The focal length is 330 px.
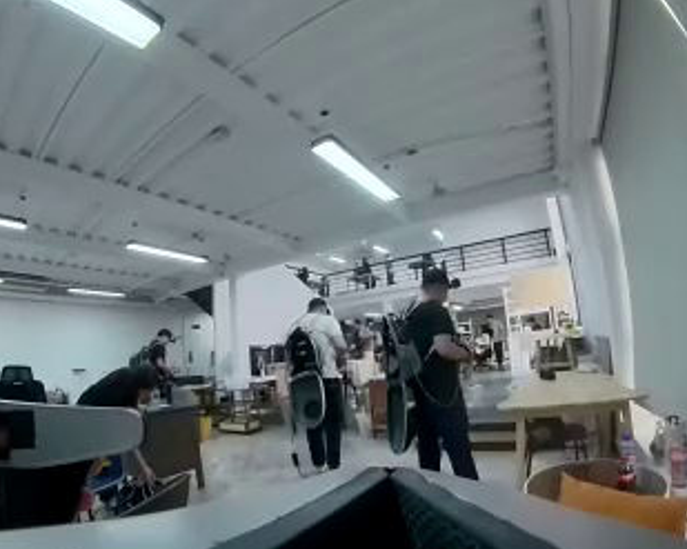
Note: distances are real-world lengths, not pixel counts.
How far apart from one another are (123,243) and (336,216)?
326.3 centimetres

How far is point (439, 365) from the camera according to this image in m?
1.844

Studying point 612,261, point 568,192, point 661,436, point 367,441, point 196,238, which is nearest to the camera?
point 661,436

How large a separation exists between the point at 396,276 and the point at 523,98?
130.25 inches

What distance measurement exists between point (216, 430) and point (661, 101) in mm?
6024

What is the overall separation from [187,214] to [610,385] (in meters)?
4.422

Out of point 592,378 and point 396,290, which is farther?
point 396,290

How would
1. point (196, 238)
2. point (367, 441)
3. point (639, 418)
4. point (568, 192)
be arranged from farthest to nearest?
point (196, 238)
point (367, 441)
point (568, 192)
point (639, 418)

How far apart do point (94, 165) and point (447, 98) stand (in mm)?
3101

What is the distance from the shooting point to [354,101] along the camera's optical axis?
7.623ft

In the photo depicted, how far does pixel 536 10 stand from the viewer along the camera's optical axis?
4.808 feet

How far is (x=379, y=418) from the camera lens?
3.928 m

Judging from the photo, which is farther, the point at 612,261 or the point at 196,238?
the point at 196,238

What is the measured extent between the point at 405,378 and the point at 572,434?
1215 millimetres

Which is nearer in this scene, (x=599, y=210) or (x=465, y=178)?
(x=599, y=210)

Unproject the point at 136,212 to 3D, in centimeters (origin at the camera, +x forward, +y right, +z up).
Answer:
(380.9, -249.7, 77.4)

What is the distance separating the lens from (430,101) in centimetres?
231.8

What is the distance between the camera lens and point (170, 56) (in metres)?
1.729

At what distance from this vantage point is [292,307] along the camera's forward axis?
18.035 feet

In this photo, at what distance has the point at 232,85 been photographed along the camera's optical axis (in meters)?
2.038

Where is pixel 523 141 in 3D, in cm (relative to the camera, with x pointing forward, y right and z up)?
(275.0, 162.3, 126.9)

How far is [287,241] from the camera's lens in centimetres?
507.9

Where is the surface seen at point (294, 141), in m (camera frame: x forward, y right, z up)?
(2.718, -0.414, 1.099)
